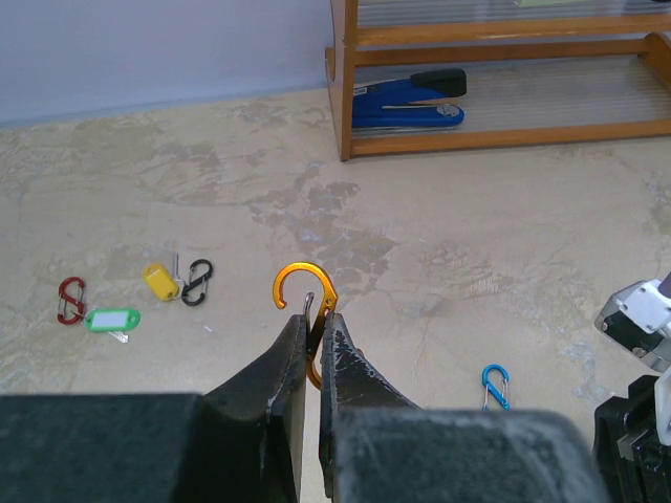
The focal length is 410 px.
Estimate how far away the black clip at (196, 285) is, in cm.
43.7
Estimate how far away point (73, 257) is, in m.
0.420
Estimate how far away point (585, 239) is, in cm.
44.4
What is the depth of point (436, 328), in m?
0.388
